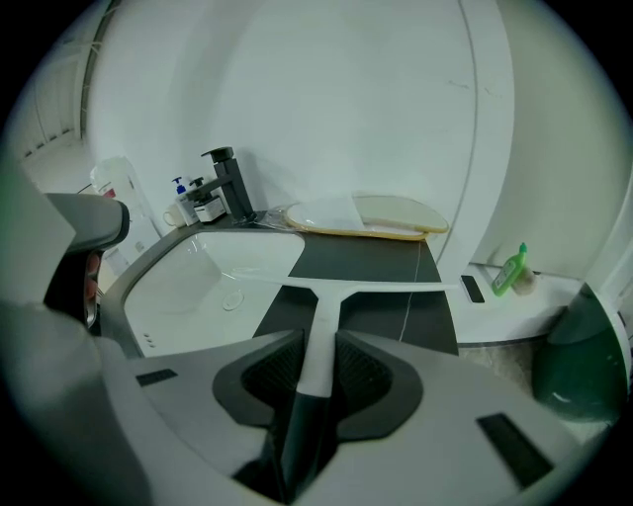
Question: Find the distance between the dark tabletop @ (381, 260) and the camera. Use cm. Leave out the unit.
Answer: 18.8

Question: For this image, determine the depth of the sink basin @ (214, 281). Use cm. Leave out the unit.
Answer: 39.8

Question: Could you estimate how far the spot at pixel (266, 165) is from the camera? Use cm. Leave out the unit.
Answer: 31.3

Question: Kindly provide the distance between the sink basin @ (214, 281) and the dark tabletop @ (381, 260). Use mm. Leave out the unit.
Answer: 464

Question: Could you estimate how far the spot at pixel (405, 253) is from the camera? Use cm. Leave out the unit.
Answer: 19.0

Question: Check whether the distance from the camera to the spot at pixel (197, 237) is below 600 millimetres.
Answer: yes

